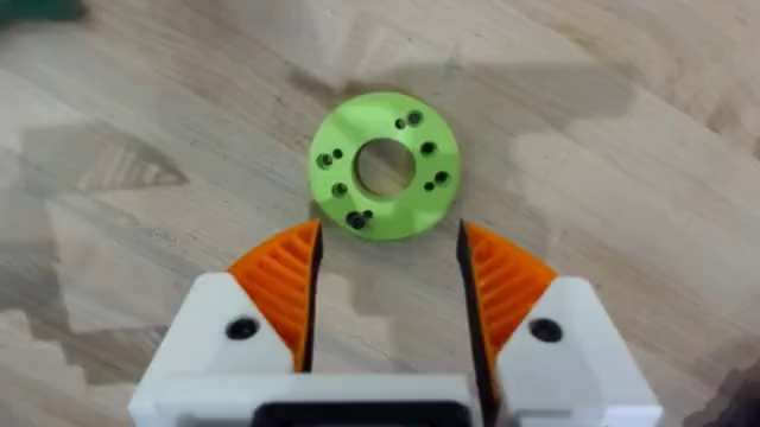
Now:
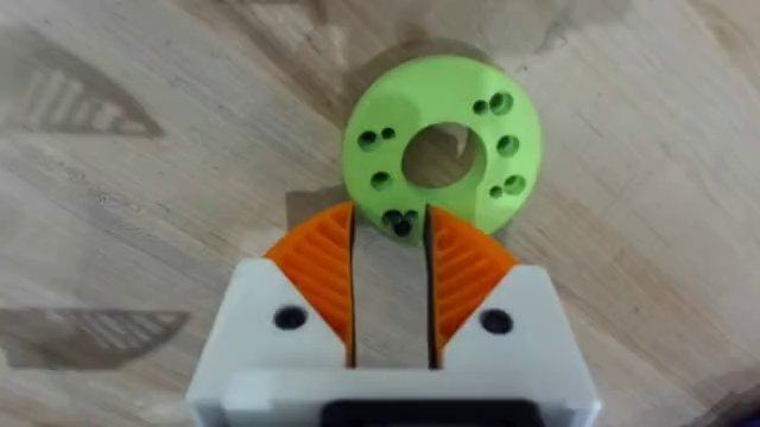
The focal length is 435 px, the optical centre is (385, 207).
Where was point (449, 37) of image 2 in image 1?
[375, 81]
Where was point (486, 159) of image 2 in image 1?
[415, 162]
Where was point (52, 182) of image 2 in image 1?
[117, 226]
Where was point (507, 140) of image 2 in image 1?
[429, 145]
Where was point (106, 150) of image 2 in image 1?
[151, 197]
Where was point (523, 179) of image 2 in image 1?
[448, 174]
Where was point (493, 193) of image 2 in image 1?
[427, 188]
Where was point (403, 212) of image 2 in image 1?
[361, 213]
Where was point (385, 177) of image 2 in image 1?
[342, 187]
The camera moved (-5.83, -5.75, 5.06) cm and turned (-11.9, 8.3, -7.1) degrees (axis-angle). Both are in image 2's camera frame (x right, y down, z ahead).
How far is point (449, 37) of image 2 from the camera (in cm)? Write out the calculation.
In image 1: (375, 81)
Lens distortion: small
Corrected for the turn = (375, 81) rotated by (11.9, -8.3, 7.1) degrees = (331, -31)
Disparity in x = 331 - 449 = -118 px
Pixels from centre = 331 - 385 = -54 px
Depth = (focal length × move right - pixels from centre × move ahead) / disparity = (435 × (-5.83) - (-54) × 5.06) / (-118) = (-2536.05 - (-273.24)) / (-118) = -2262.81 / (-118) = 19.2 cm
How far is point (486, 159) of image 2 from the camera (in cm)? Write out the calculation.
In image 1: (415, 162)
Lens distortion: small
Corrected for the turn = (415, 162) rotated by (11.9, -8.3, 7.1) degrees = (363, 68)
Disparity in x = 363 - 486 = -123 px
Pixels from centre = 363 - 385 = -22 px
Depth = (focal length × move right - pixels from centre × move ahead) / disparity = (435 × (-5.83) - (-22) × 5.06) / (-123) = (-2536.05 - (-111.32)) / (-123) = -2424.73 / (-123) = 19.7 cm
